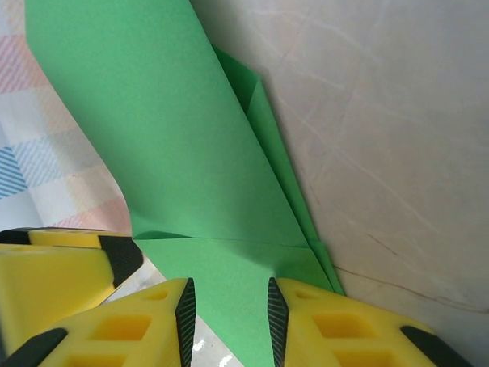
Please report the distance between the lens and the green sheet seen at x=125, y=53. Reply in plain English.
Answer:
Maybe 9.7 centimetres.
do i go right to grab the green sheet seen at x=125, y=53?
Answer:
No.
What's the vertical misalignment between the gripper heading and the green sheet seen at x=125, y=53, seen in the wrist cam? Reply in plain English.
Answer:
Should be 6.3 centimetres up.
